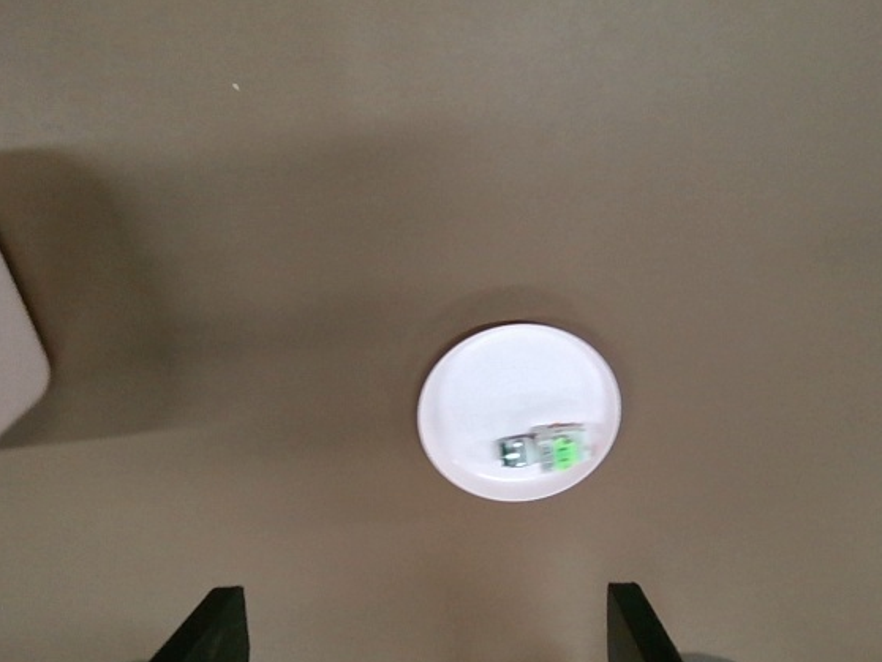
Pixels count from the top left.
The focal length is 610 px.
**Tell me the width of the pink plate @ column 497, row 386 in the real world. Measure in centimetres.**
That'd be about 18.8 cm.

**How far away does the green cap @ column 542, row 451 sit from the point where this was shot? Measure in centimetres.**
Approximately 56.8 cm.

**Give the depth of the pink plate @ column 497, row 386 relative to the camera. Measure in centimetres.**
It's about 56.3 cm away.

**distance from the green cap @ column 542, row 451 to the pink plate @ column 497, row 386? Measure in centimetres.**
Around 7.4 cm.

